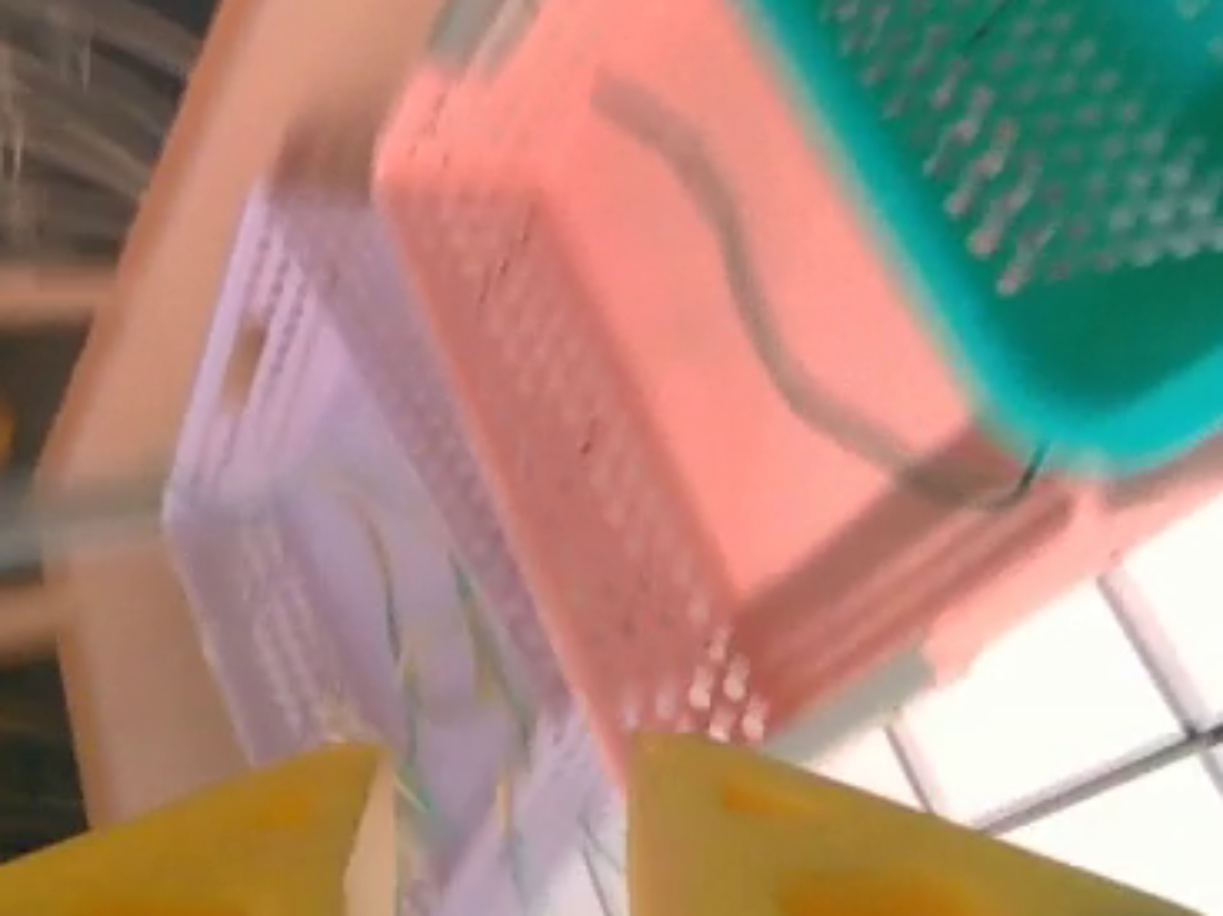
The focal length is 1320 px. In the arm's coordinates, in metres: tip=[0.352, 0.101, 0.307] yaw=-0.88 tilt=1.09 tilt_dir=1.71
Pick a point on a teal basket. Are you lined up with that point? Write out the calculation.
Teal basket: at (1154, 8)
Going straight down, the gripper lands: right of the picture
Offset right in the picture ~ -0.123 m
Offset up in the picture ~ 0.120 m
Picture right, in the arm's axes = (cos(yaw), sin(yaw)) = (cos(-0.88), sin(-0.88)) = (0.637, -0.771)
Picture up, in the arm's axes = (-sin(yaw), cos(yaw)) = (0.771, 0.637)
Move = offset right * picture right + offset up * picture up = -0.123 * (0.637, -0.771) + 0.120 * (0.771, 0.637) = (0.014, 0.171) m
New position = tip + move = (0.352, 0.101) + (0.014, 0.171) = (0.366, 0.272) m
Length of the move = sqrt(0.014**2 + 0.171**2) = 0.172 m
Lined up (within 0.02 m)? 0.172 >= 0.02, so no
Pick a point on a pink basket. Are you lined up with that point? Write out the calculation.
Pink basket: at (731, 564)
Going straight down, the gripper lands: right of the picture
Offset right in the picture ~ -0.296 m
Offset up in the picture ~ -0.049 m
Picture right, in the arm's axes = (cos(yaw), sin(yaw)) = (cos(-0.88), sin(-0.88)) = (0.637, -0.771)
Picture up, in the arm's axes = (-sin(yaw), cos(yaw)) = (0.771, 0.637)
Move = offset right * picture right + offset up * picture up = -0.296 * (0.637, -0.771) + (-0.049) * (0.771, 0.637) = (-0.226, 0.197) m
New position = tip + move = (0.352, 0.101) + (-0.226, 0.197) = (0.126, 0.298) m
Length of the move = sqrt((-0.226)**2 + 0.197**2) = 0.300 m
Lined up (within 0.02 m)? 0.300 >= 0.02, so no
